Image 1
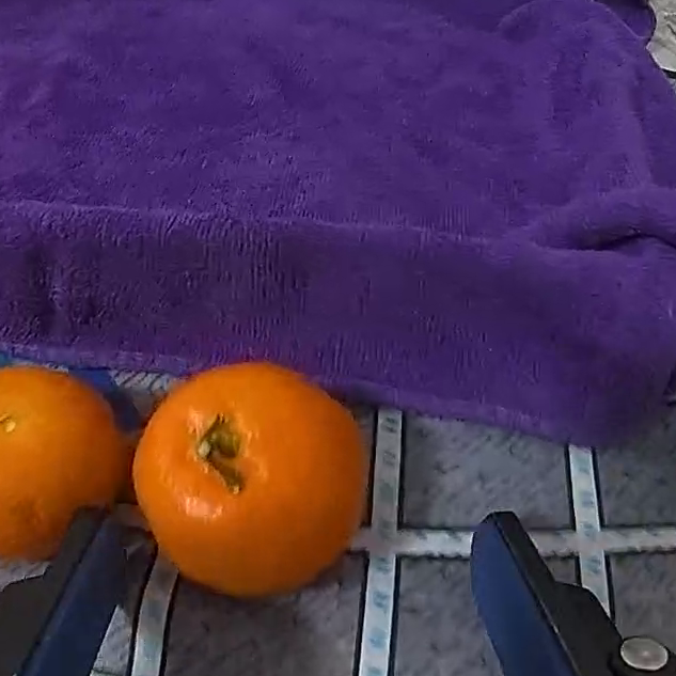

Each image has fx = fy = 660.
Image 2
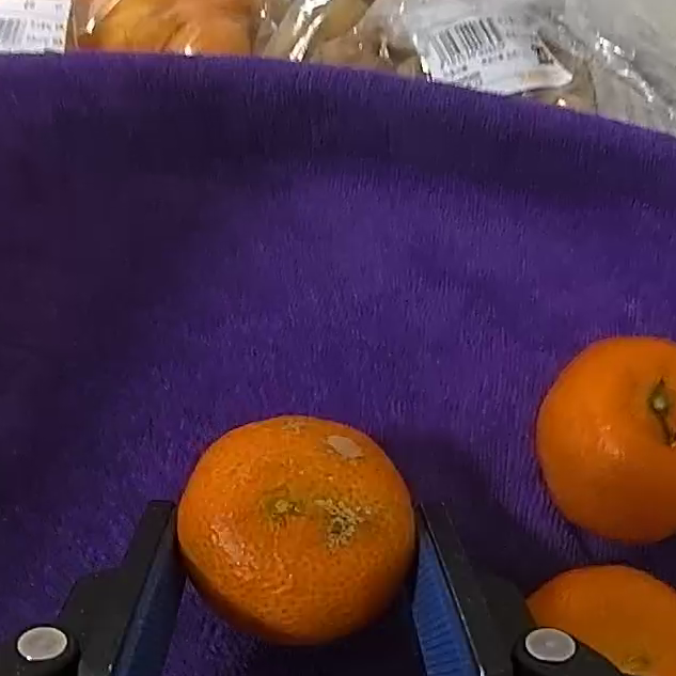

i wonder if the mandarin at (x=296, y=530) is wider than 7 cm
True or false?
false
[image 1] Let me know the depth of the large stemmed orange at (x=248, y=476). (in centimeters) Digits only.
10.2
